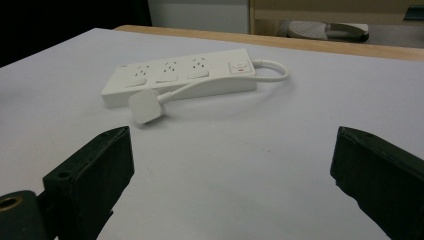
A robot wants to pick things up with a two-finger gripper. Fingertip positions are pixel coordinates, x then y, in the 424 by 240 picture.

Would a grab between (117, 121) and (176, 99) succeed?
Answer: Yes

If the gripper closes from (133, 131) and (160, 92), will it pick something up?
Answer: No

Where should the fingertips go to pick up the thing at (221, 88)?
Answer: [[188, 82], [220, 109]]

